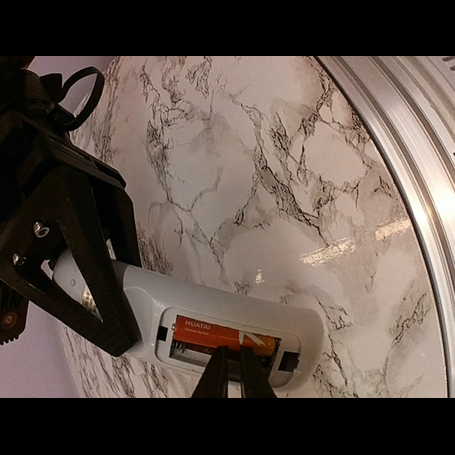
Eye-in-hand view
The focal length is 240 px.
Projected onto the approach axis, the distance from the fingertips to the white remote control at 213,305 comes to 1.2 cm.
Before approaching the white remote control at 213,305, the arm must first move 0.9 cm left and 2.0 cm up.
